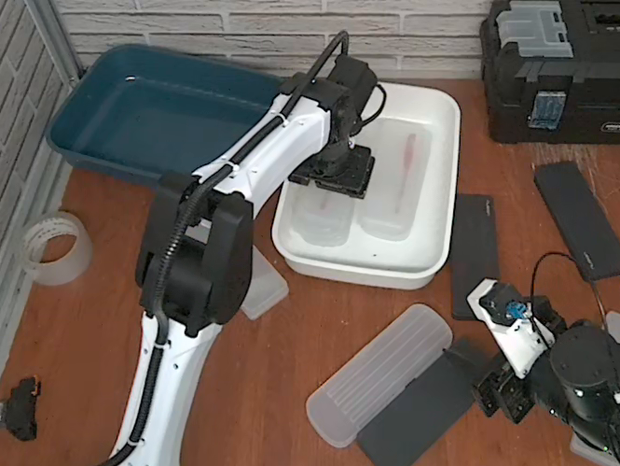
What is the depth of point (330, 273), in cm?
91.4
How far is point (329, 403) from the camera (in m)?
0.847
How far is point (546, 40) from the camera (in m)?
1.039
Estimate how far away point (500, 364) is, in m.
0.659
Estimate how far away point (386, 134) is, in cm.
109.6
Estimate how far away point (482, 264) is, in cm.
98.0
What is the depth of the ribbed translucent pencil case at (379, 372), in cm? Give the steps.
Edge pixels: (319, 432), (439, 311)
Real span ~ 22.0 cm
Span in pixels = sqrt((439 - 319)**2 + (432 - 311)**2) = 170 px
Focal length ~ 680 px
Depth = focal length * real span / span in pixels = 680 * 22.0 / 170 = 88.0 cm
